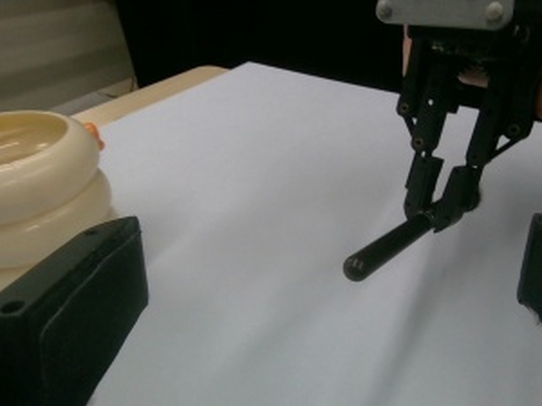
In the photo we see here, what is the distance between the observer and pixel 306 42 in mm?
1109

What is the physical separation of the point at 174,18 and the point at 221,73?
851 mm

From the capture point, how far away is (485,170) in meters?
0.393

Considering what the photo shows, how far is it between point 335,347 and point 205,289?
0.096m

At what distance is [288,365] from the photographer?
22.6cm

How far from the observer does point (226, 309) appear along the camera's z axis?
25.9 centimetres

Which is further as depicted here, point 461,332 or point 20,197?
point 461,332

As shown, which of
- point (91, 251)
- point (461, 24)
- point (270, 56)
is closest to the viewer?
point (91, 251)

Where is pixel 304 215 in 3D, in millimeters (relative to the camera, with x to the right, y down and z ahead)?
(29, 11, 338)

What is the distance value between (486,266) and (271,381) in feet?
0.603

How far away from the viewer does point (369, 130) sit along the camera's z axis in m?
0.469

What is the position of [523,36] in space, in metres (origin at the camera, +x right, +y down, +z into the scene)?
(0.119, -0.079, 0.177)

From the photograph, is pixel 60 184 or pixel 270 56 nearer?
pixel 60 184

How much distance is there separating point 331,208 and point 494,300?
0.477 feet

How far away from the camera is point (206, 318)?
0.831ft

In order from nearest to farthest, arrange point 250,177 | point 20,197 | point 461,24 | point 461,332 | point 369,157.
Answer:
1. point 461,24
2. point 20,197
3. point 461,332
4. point 250,177
5. point 369,157

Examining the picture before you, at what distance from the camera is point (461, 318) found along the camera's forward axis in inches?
9.81

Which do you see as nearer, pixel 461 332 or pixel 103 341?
pixel 103 341

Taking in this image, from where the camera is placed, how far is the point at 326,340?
9.38 inches

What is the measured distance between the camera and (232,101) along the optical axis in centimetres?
54.2

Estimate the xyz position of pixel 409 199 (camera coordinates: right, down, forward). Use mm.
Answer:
(84, -2, 233)

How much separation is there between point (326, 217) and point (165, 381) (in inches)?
7.09

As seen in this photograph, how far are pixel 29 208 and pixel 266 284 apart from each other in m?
0.151
